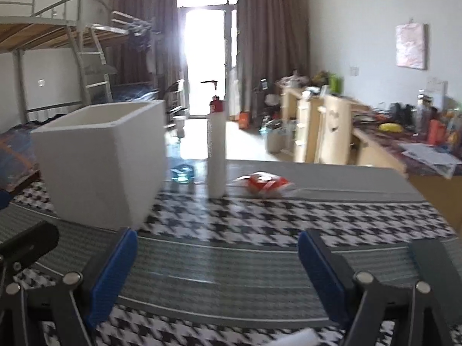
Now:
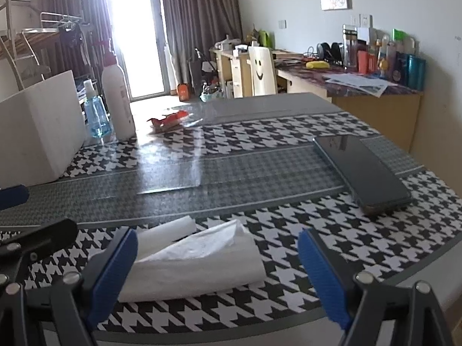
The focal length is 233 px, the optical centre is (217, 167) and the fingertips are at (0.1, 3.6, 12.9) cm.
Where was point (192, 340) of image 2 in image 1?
out of view
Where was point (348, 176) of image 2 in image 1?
[434, 289]
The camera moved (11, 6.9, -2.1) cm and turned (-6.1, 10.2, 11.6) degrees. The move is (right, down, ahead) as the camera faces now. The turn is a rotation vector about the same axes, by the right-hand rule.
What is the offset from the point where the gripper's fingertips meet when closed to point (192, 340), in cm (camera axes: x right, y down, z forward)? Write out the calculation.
Same point in image 1: out of view, so can't triangulate
Depth by eye ≈ 12.3 cm
Right of the camera ≈ -1.7 cm
Down from the camera ≈ 11.5 cm
Offset = (right, down, depth) − fingertips = (-1.7, 11.5, 12.3) − (0.1, 3.6, 12.9) = (-1.8, 7.9, -0.6) cm
Is that point where the fingertips would close? no
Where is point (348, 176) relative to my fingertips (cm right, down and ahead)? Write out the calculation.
Same point in image 1: (434, 289)
Lens distortion: too large to triangulate
Depth by eye ≈ 23.5 cm
Right of the camera ≈ 14.9 cm
Down from the camera ≈ 0.9 cm
Offset = (right, down, depth) − fingertips = (14.9, 0.9, 23.5) − (0.1, 3.6, 12.9) = (14.8, -2.7, 10.6) cm
Is that point where the fingertips would close? no
